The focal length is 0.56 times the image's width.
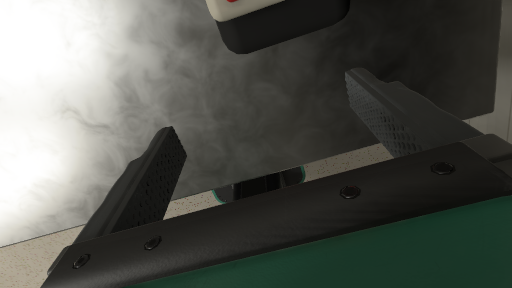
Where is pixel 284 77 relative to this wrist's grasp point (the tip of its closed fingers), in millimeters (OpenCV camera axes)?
(49, -104, 347)

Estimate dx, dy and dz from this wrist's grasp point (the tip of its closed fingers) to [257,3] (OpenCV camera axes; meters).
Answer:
(-0.002, -0.096, 0.050)

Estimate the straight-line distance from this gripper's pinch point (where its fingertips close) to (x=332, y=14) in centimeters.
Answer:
15.2

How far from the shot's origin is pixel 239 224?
0.070 metres

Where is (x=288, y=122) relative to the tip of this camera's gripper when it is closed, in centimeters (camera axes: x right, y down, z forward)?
(6.1, -2.5, 39.0)

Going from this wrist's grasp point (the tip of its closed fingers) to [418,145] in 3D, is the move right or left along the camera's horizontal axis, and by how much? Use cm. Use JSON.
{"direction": "right", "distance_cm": 5.1}

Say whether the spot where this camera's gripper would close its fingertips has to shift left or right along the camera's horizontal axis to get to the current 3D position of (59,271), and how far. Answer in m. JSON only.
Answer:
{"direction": "left", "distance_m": 0.054}

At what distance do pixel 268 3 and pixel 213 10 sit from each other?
0.045 metres

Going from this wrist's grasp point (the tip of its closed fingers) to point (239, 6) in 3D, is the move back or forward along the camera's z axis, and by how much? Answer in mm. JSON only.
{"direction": "forward", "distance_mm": 50}

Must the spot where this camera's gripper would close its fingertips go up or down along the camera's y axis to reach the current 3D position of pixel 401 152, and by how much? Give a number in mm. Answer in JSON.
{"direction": "down", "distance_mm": 21}

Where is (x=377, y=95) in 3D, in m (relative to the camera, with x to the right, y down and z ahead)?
(0.055, -0.022, 0.131)

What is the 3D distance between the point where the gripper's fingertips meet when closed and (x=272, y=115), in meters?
0.385

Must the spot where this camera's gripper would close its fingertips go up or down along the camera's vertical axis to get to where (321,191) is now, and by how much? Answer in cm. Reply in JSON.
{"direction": "down", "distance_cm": 2.9}

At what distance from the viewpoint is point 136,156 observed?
605mm

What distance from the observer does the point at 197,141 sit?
591 mm

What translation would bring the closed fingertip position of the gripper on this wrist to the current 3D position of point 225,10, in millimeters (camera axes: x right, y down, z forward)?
(-28, -91, 51)

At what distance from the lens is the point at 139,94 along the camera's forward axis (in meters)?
0.542

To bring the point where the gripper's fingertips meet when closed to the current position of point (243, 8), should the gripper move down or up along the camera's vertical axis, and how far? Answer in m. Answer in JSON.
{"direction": "up", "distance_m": 0.093}
